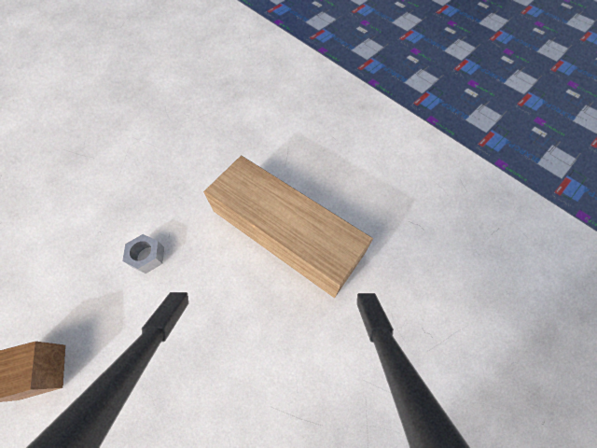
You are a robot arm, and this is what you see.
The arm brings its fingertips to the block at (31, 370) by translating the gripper nineteen centimetres to the left, ten centimetres down and six centimetres forward.
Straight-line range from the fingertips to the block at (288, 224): fourteen centimetres.
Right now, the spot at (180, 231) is twenty-one centimetres from the gripper tips.
